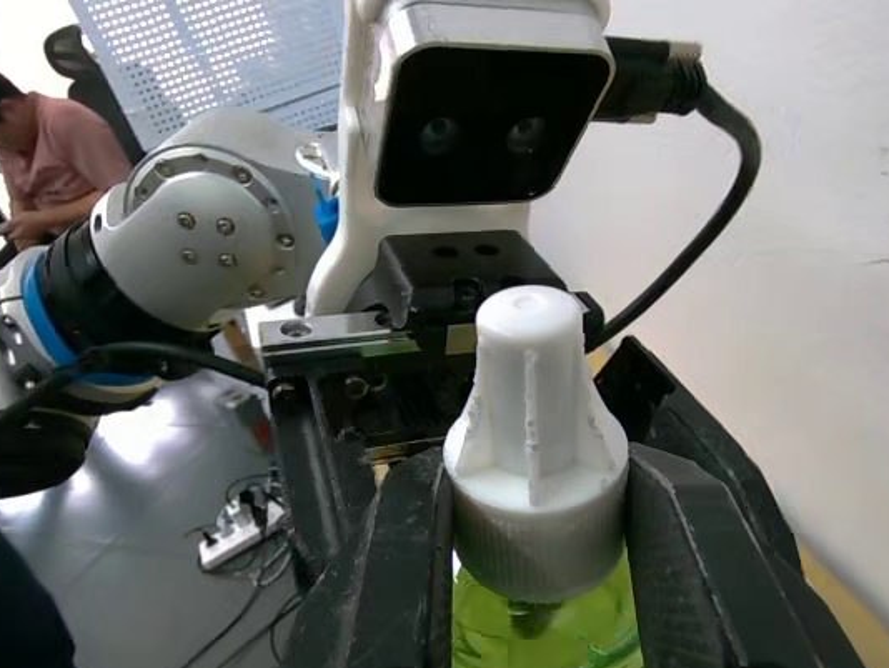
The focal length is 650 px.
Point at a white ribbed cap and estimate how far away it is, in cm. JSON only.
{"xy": [535, 448], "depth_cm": 8.3}
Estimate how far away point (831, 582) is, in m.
0.366
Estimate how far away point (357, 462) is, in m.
0.127
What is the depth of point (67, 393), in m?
0.248
